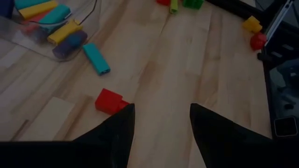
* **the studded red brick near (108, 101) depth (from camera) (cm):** 26.0
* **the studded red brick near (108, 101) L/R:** left
